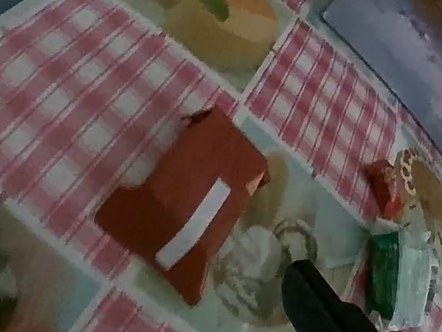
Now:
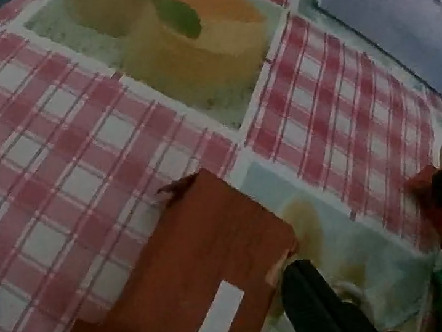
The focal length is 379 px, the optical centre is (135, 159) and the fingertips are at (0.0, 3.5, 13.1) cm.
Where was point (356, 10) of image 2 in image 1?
[353, 28]
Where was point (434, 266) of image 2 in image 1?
[372, 231]
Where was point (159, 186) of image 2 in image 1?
[182, 115]
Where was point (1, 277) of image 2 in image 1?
[62, 154]
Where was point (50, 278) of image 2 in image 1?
[98, 161]
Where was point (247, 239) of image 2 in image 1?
[237, 158]
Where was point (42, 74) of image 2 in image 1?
[108, 21]
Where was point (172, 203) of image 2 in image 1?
[189, 127]
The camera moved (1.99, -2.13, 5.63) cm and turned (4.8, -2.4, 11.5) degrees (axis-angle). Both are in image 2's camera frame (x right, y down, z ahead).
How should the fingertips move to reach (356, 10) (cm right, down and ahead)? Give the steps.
In image 1: (353, 28)
Lens distortion: too large to triangulate
Estimated depth ~ 21.4 cm
Right of the camera ~ 15.2 cm
Down from the camera ~ -10.2 cm
From the fingertips = (right, down, depth) - fingertips = (15.2, -10.2, 21.4) - (0.0, 3.5, 13.1) = (15.2, -13.7, 8.3) cm
Would the fingertips close on that exact spot? no
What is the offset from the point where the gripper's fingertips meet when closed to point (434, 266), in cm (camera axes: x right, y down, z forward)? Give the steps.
In image 1: (372, 231)
Lens distortion: too large to triangulate
Estimated depth ~ 13.4 cm
Right of the camera ~ 14.4 cm
Down from the camera ~ 5.1 cm
From the fingertips = (right, down, depth) - fingertips = (14.4, 5.1, 13.4) - (0.0, 3.5, 13.1) = (14.4, 1.6, 0.3) cm
Would the fingertips close on that exact spot? no
